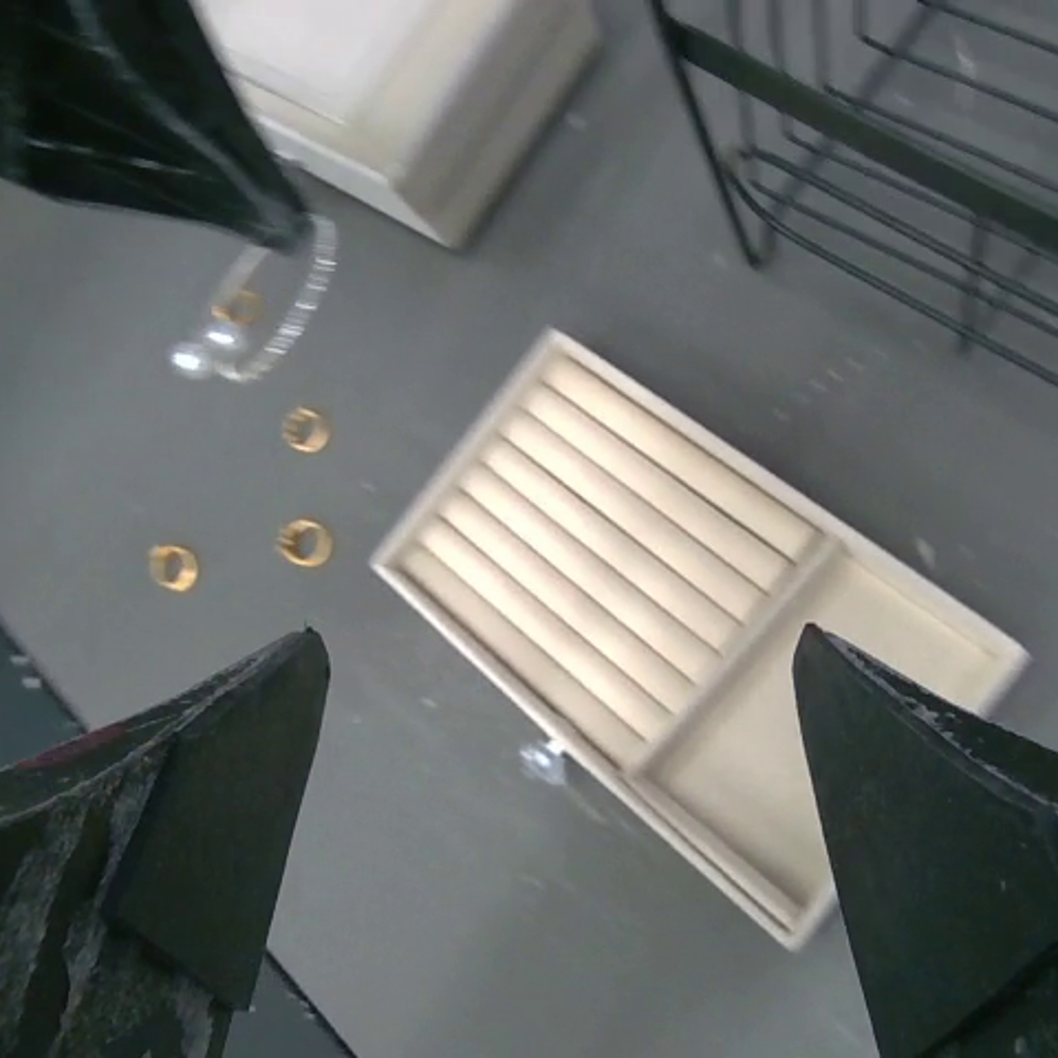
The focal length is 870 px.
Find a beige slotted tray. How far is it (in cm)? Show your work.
Location: (629, 574)
Edges: (578, 762), (791, 490)
Apparent size = sqrt((791 - 578)^2 + (762 - 490)^2) = 345 px
Physical size: about 13.3 cm
Depth = focal length * physical size / apparent size = 870 * 13.3 / 345 = 33.5 cm
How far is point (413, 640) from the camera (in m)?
0.40
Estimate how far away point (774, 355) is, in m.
0.38
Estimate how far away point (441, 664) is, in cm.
39.2
